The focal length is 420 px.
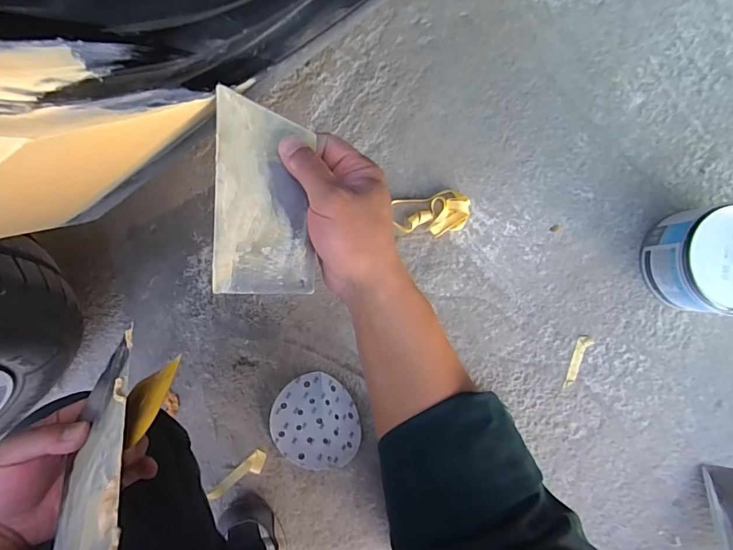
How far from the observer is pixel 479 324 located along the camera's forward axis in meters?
0.641

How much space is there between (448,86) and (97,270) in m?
0.596

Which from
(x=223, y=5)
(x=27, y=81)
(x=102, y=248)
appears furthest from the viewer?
(x=102, y=248)

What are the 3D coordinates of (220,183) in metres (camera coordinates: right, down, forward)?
(-0.103, -0.065, 0.297)

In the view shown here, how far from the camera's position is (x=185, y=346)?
2.069 ft

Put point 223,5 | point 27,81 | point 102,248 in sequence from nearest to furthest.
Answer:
point 27,81, point 223,5, point 102,248

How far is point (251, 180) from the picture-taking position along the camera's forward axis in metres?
0.305

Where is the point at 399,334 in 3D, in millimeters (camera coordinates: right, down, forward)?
(24, 43, 300)

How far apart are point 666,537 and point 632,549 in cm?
6.7

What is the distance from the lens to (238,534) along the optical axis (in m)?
0.602

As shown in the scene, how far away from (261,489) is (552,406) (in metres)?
0.467

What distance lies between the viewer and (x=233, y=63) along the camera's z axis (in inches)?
11.67

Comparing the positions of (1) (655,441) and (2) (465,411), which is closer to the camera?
(2) (465,411)

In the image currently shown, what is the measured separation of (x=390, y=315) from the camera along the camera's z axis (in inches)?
11.82

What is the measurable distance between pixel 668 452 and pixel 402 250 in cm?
52.7

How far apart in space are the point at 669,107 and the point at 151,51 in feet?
2.360

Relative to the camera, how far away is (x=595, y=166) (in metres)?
0.634

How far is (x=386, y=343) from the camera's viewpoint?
0.306m

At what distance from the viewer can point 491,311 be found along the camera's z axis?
64.0cm

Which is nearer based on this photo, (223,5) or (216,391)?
(223,5)

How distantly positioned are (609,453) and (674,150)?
479 mm

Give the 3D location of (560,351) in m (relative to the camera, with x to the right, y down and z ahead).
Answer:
(0.301, 0.119, 0.644)

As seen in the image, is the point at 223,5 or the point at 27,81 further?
the point at 223,5
